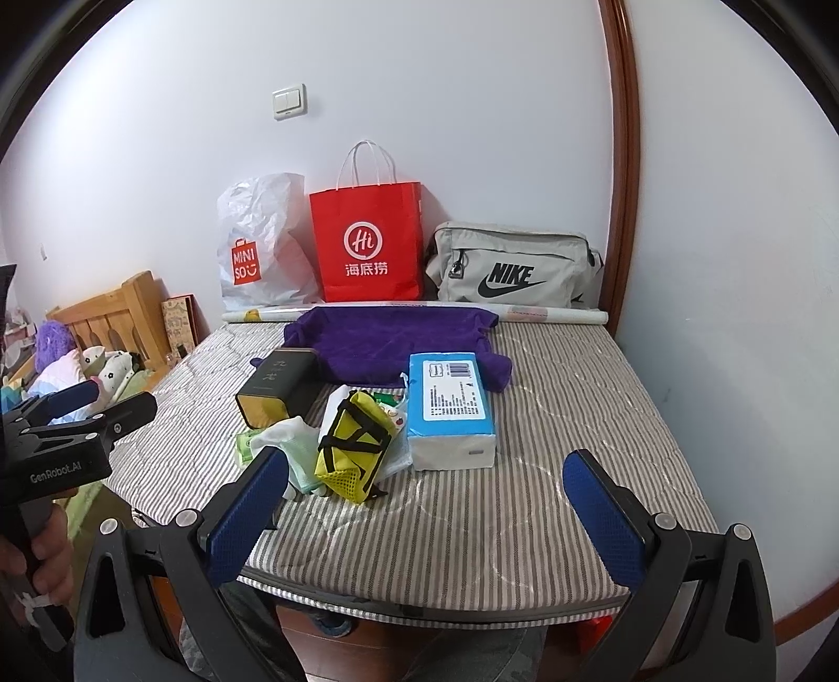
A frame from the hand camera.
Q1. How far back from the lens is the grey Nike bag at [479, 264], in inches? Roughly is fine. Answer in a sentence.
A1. The z-distance from the camera to the grey Nike bag at [479, 264] is 25 in.

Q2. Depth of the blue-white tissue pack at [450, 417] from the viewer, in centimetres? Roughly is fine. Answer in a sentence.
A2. The camera sees the blue-white tissue pack at [450, 417] at a depth of 32 cm.

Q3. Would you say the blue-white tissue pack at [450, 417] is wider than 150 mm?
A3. no

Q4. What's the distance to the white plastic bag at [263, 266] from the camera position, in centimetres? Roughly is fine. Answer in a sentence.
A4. Along the camera's viewing axis, the white plastic bag at [263, 266] is 62 cm out.

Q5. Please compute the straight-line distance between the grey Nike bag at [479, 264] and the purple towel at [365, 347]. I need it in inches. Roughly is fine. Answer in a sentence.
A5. distance from the grey Nike bag at [479, 264] to the purple towel at [365, 347] is roughly 11 in

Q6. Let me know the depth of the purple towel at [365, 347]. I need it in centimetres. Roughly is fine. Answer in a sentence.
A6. The distance from the camera to the purple towel at [365, 347] is 57 cm.

